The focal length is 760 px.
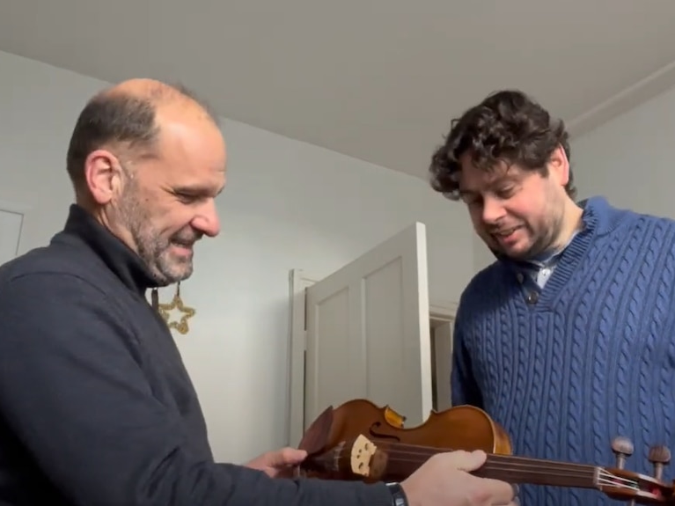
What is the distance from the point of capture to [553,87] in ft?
8.98

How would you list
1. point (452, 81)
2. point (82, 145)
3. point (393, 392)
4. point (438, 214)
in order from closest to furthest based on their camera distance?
point (82, 145) → point (393, 392) → point (452, 81) → point (438, 214)

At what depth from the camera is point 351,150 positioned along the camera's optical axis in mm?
3167

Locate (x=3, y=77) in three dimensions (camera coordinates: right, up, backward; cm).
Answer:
(-111, 58, -255)

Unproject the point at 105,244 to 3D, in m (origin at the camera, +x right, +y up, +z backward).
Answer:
(-0.32, 0.01, -1.04)

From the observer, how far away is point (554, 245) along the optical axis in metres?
1.46

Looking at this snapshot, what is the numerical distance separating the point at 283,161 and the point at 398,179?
560 mm

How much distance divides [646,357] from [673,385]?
0.21 feet

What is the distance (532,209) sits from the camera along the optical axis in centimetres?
144

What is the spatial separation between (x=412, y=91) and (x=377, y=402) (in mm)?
1141

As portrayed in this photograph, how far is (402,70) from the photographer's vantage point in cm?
263

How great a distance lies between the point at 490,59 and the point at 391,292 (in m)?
0.88

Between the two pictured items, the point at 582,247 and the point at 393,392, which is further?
the point at 393,392

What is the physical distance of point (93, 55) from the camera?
2.59 meters

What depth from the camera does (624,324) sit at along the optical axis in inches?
51.6

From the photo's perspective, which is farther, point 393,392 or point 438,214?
point 438,214

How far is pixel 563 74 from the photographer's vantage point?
265 centimetres

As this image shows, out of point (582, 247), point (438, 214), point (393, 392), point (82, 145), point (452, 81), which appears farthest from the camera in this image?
point (438, 214)

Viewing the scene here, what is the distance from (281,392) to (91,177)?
68.3 inches

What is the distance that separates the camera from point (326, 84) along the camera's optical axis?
2.71 metres

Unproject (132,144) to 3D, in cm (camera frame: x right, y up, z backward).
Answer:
(-30, 16, -111)

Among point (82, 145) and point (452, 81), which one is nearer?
point (82, 145)

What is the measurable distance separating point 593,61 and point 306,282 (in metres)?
1.30
